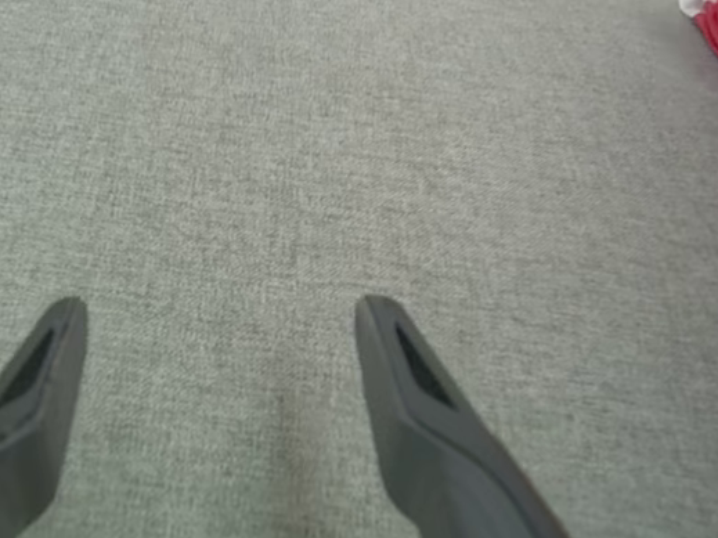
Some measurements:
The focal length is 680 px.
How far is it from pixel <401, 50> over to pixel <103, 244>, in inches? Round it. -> 5 in.
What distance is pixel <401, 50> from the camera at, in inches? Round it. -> 9 in.
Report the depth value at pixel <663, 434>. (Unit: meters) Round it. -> 0.16 m.
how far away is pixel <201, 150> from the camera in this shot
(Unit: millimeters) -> 172 mm.
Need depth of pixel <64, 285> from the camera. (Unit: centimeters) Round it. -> 14 cm.
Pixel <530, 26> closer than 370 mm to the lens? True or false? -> True.
